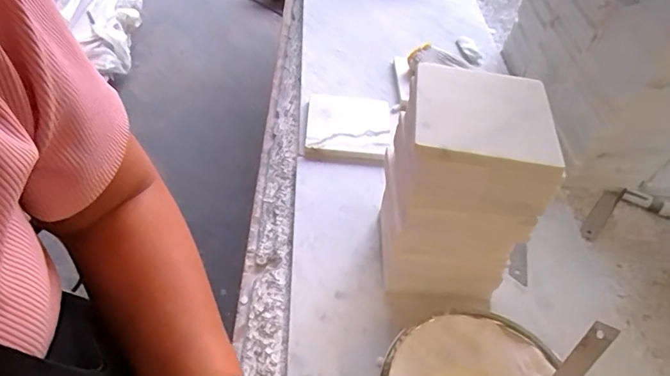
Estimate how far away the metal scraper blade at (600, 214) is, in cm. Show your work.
Edge pixels: (623, 188), (589, 241)
Physical size ≈ 7.2 cm
Size in pixels = sqrt((623 - 589)^2 + (241 - 188)^2) = 63 px
Focal length ≈ 490 px
Depth = focal length * physical size / size in pixels = 490 * 7.2 / 63 = 56.0 cm
